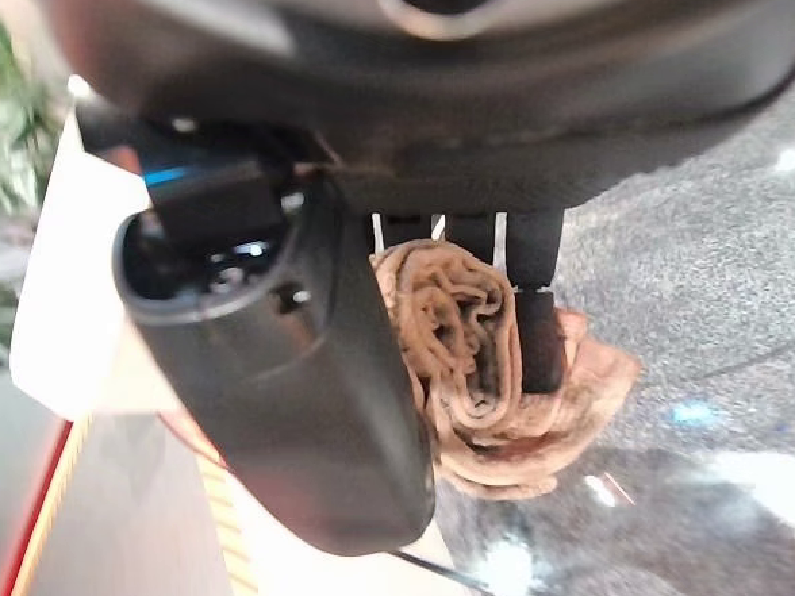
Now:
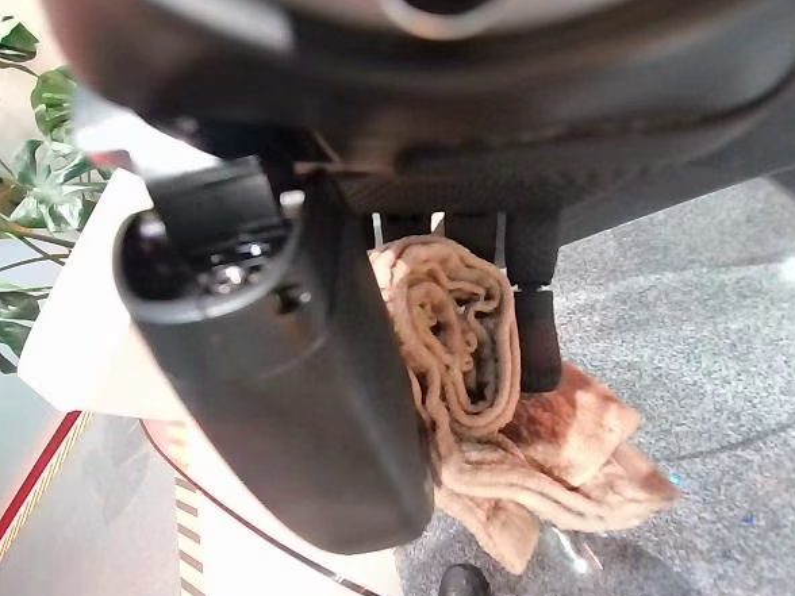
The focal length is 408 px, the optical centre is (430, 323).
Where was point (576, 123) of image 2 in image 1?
on the gripper
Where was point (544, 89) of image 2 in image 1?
on the gripper
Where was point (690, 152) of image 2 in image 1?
on the gripper
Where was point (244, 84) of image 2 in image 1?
on the gripper
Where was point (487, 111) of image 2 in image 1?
on the gripper
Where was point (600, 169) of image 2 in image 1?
on the gripper
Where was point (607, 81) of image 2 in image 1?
on the gripper
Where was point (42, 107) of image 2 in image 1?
out of view
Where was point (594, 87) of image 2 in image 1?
on the gripper
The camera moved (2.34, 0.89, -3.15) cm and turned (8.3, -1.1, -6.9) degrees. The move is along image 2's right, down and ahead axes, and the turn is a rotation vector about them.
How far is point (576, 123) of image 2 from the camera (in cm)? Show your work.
In image 1: it moves with the camera, so can't triangulate
Estimated depth ≈ 5.0 cm
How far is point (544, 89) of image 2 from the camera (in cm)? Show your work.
In image 1: it moves with the camera, so can't triangulate
Estimated depth ≈ 4.7 cm
